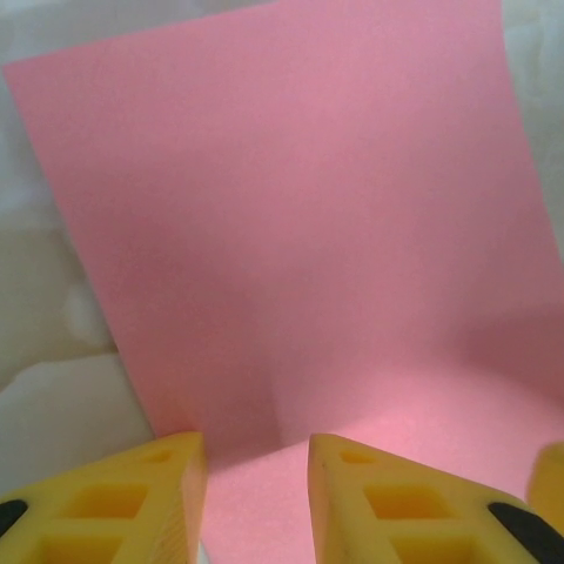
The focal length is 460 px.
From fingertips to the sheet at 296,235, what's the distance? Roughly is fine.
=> About 4 centimetres
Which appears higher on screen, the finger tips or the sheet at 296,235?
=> The sheet at 296,235
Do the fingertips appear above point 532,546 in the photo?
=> Yes
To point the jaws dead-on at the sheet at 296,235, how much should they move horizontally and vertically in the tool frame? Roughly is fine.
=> 1 centimetre right, then 4 centimetres up
